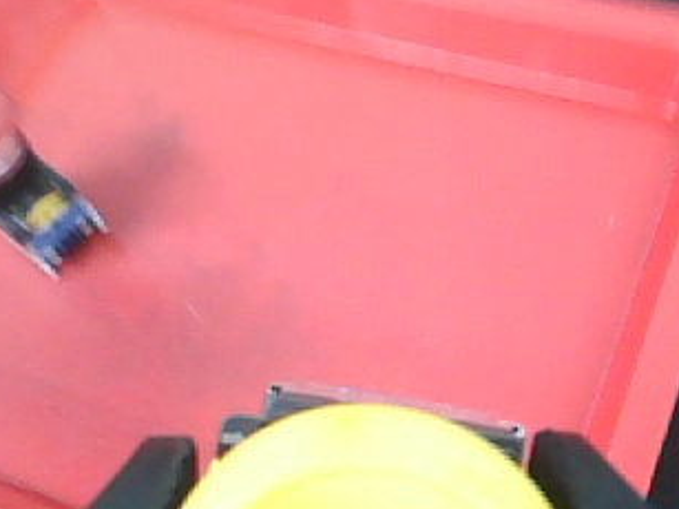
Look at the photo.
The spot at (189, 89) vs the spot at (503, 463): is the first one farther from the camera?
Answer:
yes
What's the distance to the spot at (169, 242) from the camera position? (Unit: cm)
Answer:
43.2
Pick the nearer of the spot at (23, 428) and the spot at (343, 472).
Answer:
spot at (343, 472)
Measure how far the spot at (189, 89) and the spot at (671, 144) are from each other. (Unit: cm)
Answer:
20.0
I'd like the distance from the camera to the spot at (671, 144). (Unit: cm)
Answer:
40.9
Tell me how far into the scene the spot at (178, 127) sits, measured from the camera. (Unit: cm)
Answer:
46.0
